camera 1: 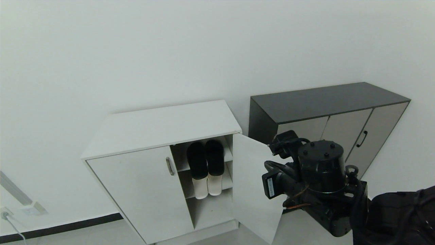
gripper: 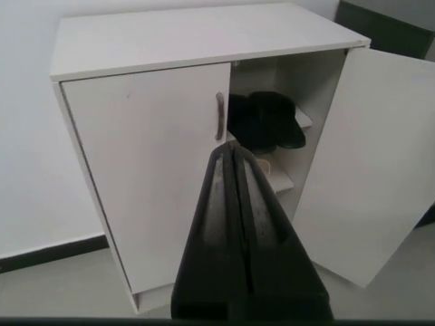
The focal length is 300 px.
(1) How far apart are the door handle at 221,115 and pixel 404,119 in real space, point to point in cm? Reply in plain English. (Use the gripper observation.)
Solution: A straight line from the door handle at 221,115 to pixel 404,119 would be 34.8 cm long.
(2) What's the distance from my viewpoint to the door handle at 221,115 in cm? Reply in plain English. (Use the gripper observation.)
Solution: The distance from the camera to the door handle at 221,115 is 51.8 cm.
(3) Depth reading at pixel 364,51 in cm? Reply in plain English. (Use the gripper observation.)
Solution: Along the camera's viewing axis, pixel 364,51 is 54.3 cm out.
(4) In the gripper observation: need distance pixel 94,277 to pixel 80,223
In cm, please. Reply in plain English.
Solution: From pixel 94,277 to pixel 80,223 it is 20.2 cm.
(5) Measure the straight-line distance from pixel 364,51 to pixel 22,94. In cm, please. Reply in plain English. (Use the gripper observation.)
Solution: A string stretched from pixel 364,51 to pixel 22,94 would measure 73.1 cm.
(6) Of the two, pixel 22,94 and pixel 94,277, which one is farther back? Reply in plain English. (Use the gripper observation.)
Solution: Depth comparison of pixel 22,94 and pixel 94,277: the farther is pixel 94,277.
